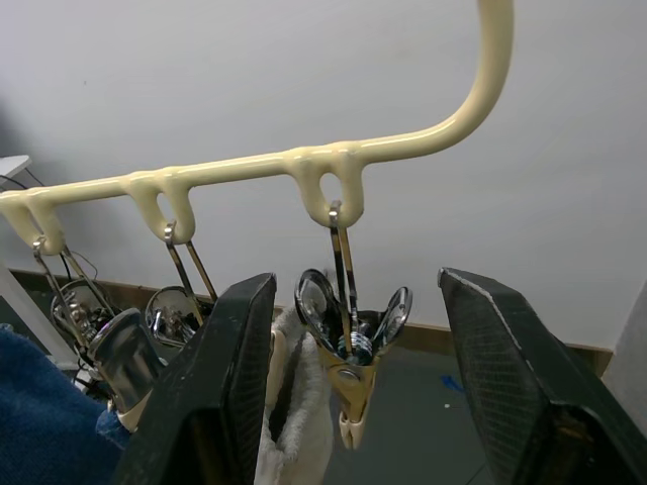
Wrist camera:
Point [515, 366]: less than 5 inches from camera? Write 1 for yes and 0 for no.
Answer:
1
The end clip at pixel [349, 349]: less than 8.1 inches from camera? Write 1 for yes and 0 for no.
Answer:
1
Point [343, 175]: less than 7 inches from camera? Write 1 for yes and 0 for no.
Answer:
1
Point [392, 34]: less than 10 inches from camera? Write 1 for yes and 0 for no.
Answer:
0
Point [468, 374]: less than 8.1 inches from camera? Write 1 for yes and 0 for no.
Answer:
1
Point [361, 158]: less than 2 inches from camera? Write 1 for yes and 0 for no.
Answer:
0
